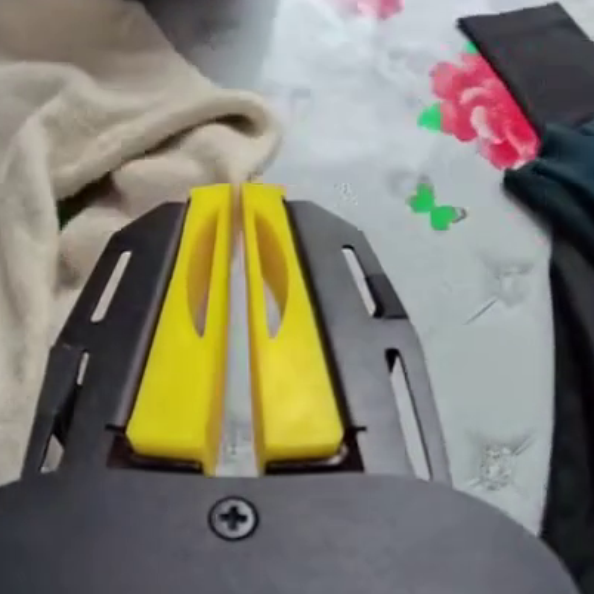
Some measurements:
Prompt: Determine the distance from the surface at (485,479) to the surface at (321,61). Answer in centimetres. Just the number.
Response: 42

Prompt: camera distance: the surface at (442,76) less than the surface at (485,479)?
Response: no

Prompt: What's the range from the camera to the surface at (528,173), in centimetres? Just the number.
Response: 37

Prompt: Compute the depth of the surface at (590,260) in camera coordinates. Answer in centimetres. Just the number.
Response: 35

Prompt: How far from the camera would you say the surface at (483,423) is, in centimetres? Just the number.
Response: 34

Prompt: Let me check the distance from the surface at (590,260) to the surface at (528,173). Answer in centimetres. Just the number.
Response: 10

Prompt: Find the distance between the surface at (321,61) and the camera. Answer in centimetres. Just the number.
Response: 38

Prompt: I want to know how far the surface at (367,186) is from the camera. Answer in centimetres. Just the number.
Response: 36

